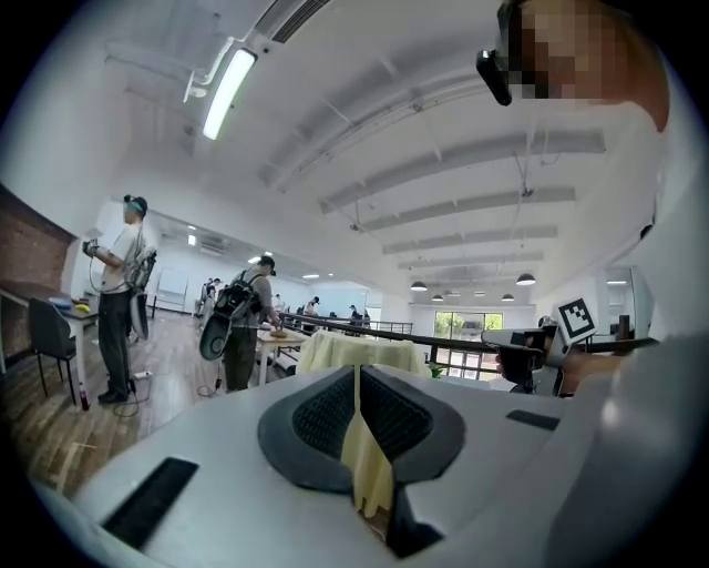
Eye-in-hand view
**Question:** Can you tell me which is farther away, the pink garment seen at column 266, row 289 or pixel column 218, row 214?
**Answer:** No pink garment in this image.

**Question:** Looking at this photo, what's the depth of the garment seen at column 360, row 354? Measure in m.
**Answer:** ~0.41 m.

